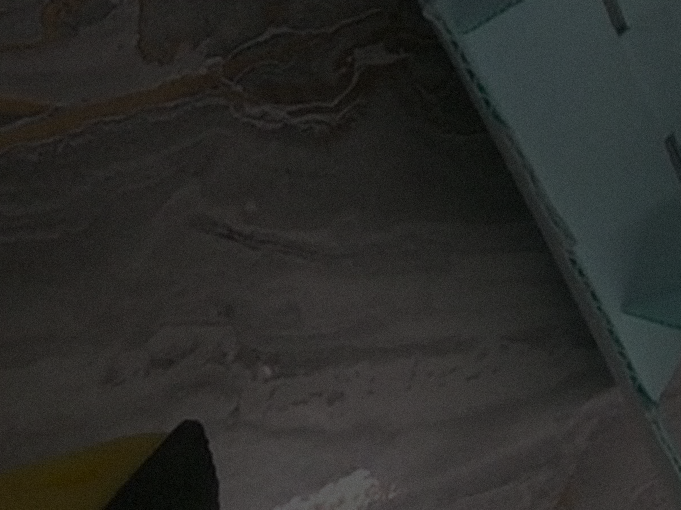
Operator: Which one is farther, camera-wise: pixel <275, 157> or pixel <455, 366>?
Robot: Pixel <455, 366>.
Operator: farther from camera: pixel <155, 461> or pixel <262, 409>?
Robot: Pixel <262, 409>.
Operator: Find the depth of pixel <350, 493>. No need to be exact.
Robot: 0.14 m.
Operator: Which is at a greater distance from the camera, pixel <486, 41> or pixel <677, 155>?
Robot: Pixel <677, 155>.
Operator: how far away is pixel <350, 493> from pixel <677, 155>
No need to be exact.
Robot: 0.10 m.
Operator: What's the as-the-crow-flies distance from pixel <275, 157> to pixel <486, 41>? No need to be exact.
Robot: 0.04 m.
